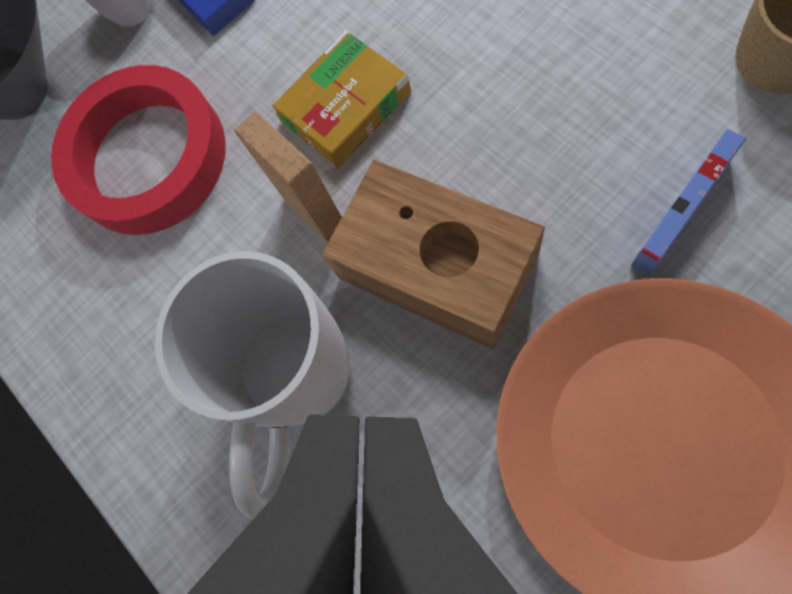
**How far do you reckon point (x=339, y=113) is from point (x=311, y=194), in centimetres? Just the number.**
8.1

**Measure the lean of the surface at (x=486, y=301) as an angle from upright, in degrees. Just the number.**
90

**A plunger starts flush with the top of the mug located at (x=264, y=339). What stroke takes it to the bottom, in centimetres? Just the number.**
8.7

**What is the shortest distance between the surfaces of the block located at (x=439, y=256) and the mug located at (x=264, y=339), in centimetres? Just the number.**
2.0

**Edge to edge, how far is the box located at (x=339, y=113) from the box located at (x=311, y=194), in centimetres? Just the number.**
2.1

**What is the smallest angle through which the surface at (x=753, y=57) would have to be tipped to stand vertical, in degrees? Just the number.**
6

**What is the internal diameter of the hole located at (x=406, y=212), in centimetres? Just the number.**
0.7

